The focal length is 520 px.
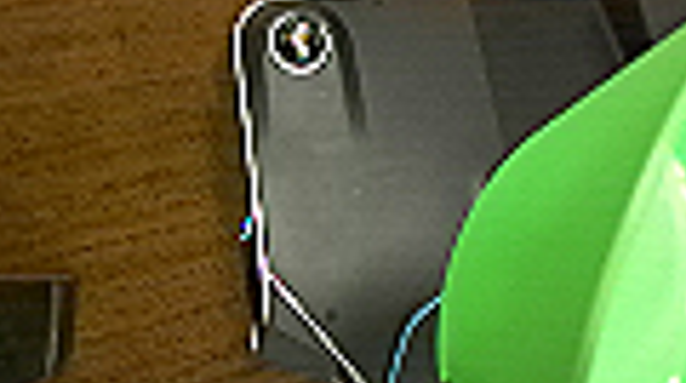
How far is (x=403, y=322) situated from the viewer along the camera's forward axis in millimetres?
424

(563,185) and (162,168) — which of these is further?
(162,168)

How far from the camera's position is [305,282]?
427mm

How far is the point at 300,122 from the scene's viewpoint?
0.460m

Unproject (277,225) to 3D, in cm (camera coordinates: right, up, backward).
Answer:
(-5.5, -2.9, -43.8)

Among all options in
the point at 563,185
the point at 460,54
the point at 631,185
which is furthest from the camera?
the point at 460,54

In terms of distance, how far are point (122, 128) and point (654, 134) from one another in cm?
53.3

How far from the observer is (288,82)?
469 millimetres

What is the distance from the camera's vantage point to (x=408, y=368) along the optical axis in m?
0.416

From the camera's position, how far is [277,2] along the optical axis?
49.3cm

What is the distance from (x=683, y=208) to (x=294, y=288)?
31.0 centimetres

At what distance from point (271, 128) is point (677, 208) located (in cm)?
34.7

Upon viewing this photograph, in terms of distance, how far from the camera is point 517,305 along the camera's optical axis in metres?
0.111

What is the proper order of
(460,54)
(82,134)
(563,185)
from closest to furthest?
(563,185) < (460,54) < (82,134)

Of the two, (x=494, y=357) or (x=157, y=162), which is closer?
(x=494, y=357)

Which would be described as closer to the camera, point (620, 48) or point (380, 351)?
point (380, 351)

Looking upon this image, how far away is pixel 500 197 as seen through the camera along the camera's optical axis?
0.134 meters

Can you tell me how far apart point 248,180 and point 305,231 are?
0.226 ft

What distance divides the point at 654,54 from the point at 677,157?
5.8 centimetres

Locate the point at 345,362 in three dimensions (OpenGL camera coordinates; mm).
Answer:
(3, -137, -416)

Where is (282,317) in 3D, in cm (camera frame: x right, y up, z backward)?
(-4.8, -10.1, -42.3)

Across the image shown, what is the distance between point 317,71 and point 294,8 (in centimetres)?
6.8

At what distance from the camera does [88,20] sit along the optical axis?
0.641 m
